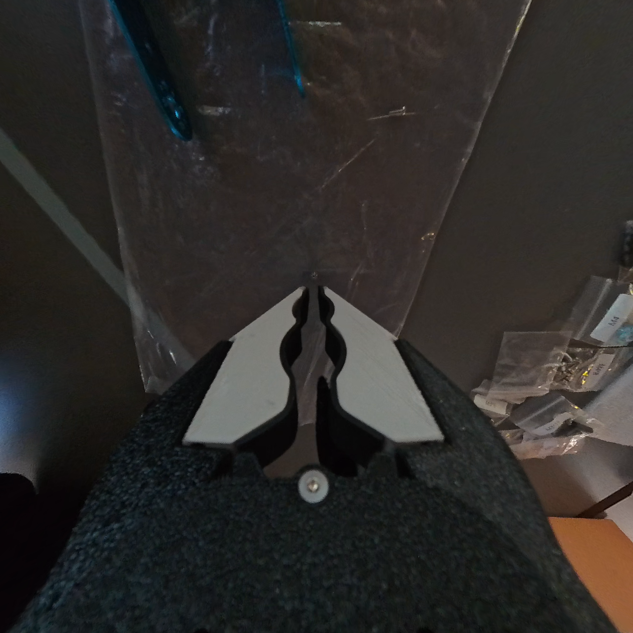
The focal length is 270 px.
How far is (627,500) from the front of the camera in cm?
28.0

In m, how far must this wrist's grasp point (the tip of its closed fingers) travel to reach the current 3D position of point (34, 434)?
0.279

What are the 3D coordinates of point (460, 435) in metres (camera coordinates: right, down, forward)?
(0.035, 0.029, 0.064)

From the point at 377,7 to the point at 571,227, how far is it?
0.478ft

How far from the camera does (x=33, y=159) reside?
0.132 meters

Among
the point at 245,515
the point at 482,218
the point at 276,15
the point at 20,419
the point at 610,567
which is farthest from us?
the point at 610,567

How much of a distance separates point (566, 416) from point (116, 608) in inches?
11.17

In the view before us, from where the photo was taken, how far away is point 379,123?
0.126 meters

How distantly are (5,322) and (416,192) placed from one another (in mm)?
270

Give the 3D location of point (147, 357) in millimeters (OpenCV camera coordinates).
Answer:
(-121, 29, 190)

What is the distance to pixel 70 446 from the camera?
0.776 ft

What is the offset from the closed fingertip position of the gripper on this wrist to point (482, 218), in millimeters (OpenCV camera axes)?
(92, -39, -6)

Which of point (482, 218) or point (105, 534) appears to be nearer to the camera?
point (105, 534)

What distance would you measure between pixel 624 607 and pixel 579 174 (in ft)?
1.188

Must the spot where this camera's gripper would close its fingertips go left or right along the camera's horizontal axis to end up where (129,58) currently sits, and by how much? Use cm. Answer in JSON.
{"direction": "left", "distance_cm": 8.0}

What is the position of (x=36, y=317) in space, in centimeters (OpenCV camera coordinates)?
(-18.4, 0.1, 17.4)

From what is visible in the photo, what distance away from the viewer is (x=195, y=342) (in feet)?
0.603

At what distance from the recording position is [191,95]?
120 mm

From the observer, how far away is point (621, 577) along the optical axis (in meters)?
0.249

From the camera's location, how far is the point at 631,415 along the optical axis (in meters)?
0.212

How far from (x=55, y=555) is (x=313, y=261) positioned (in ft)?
1.088

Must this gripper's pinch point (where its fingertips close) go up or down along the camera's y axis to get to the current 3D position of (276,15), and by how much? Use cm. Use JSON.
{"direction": "up", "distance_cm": 10.7}

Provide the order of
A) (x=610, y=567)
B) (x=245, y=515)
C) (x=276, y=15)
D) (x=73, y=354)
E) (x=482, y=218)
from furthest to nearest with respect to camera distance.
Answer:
1. (x=610, y=567)
2. (x=73, y=354)
3. (x=482, y=218)
4. (x=276, y=15)
5. (x=245, y=515)

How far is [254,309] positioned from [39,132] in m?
0.132

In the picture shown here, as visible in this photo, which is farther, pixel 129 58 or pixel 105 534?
pixel 129 58

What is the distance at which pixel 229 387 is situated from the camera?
7.7 centimetres
